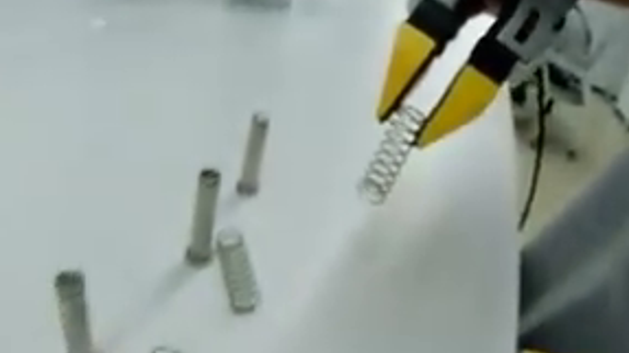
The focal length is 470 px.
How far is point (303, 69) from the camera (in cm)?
59.0
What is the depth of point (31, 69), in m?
0.460
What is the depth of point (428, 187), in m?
0.374
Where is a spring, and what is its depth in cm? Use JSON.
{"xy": [384, 167], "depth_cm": 21.1}
